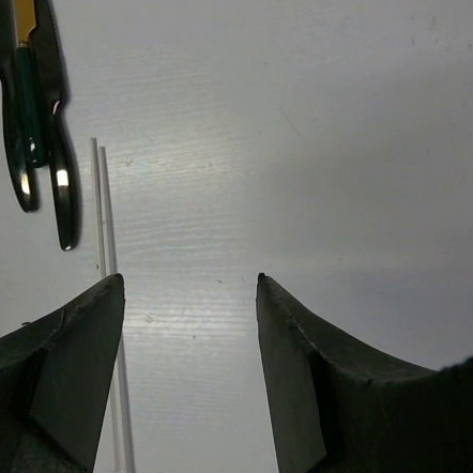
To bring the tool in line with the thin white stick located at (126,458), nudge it left.
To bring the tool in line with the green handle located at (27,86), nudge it left.
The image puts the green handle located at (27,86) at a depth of 28.2 centimetres.
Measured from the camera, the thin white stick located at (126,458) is 29.3 centimetres away.
